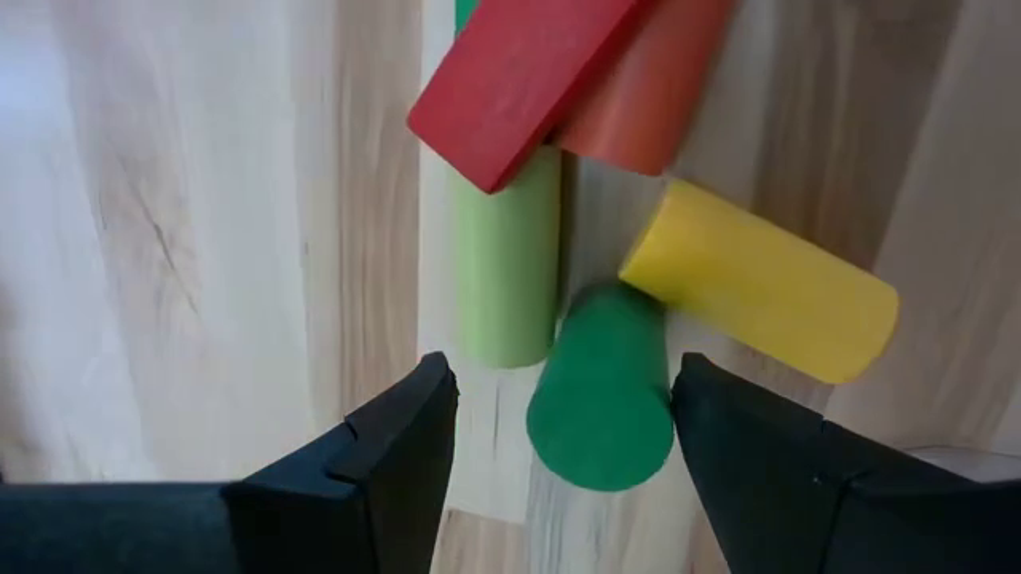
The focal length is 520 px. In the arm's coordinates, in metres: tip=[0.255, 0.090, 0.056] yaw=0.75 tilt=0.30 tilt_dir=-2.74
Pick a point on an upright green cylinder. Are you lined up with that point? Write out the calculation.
Upright green cylinder: at (602, 405)
Where the gripper would land: (563, 382)
Error right in the picture ≈ 0.009 m
Error up in the picture ≈ -0.001 m
Picture right, in the arm's axes = (cos(yaw), sin(yaw)) = (cos(0.75), sin(0.75)) = (0.732, 0.682)
Picture up, in the arm's axes = (-sin(yaw), cos(yaw)) = (-0.682, 0.732)
Move = error right * picture right + error up * picture up = 0.009 * (0.732, 0.682) + (-0.001) * (-0.682, 0.732) = (0.007, 0.005) m
New position = tip + move = (0.255, 0.090) + (0.007, 0.005) = (0.262, 0.095) m
Length of the move = sqrt(0.007^2 + 0.005^2) = 0.009 m
Lined up (within 0.02 m)? 0.009 < 0.02, so yes
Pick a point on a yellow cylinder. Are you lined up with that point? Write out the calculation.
Yellow cylinder: at (766, 295)
Where the gripper would land: (563, 382)
Error right in the picture ≈ 0.042 m
Error up in the picture ≈ 0.016 m
Picture right, in the arm's axes = (cos(yaw), sin(yaw)) = (cos(0.75), sin(0.75)) = (0.732, 0.682)
Picture up, in the arm's axes = (-sin(yaw), cos(yaw)) = (-0.682, 0.732)
Move = error right * picture right + error up * picture up = 0.042 * (0.732, 0.682) + 0.016 * (-0.682, 0.732) = (0.020, 0.040) m
New position = tip + move = (0.255, 0.090) + (0.020, 0.040) = (0.275, 0.130) m
Length of the move = sqrt(0.020^2 + 0.040^2) = 0.045 m
Lined up (within 0.02 m)? 0.045 >= 0.02, so no
